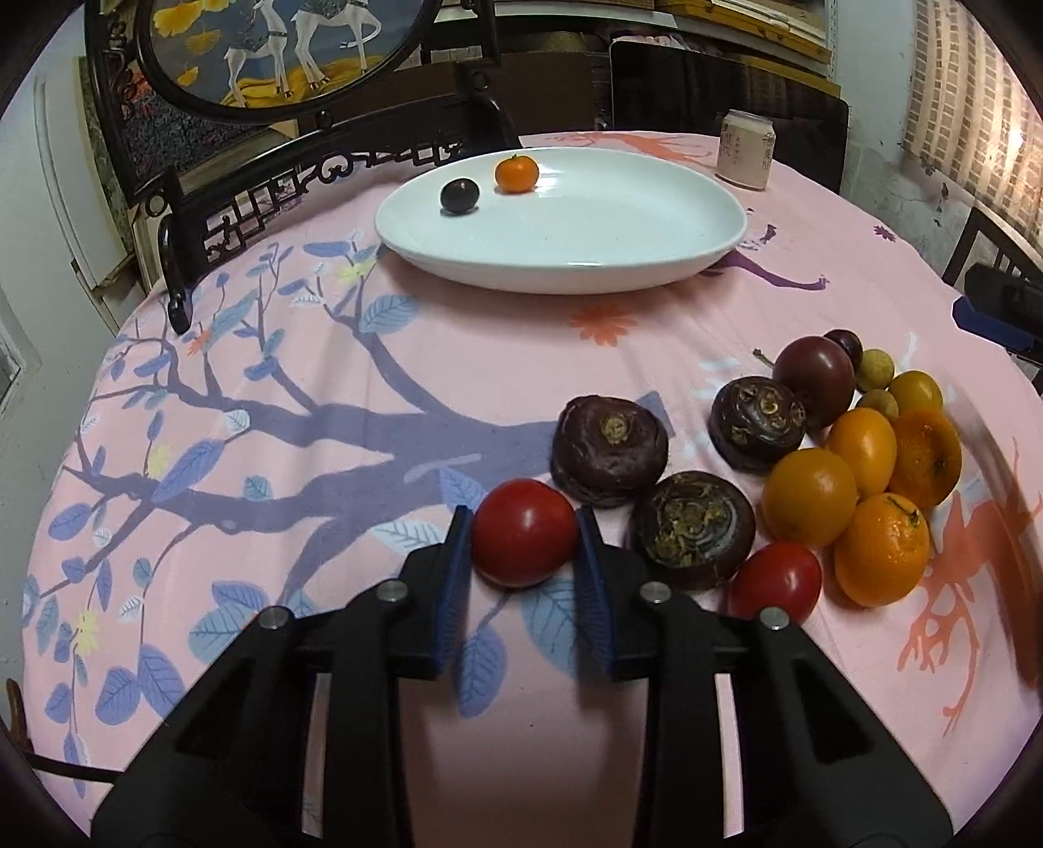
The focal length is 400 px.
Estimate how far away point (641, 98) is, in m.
2.041
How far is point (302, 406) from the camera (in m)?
0.168
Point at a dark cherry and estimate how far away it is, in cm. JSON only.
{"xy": [457, 192], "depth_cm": 26.6}
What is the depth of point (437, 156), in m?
0.367
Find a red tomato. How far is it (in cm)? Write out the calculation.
Location: (523, 531)
Opposite edges: (499, 584), (548, 486)
Span in the image = sqrt((548 - 499)^2 + (584 - 486)^2) = 110 px
Actual span ≈ 3.1 cm
Depth = focal length * actual span / span in the image = 400 * 3.1 / 110 = 11.3 cm
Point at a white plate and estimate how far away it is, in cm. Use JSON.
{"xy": [606, 219], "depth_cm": 26.4}
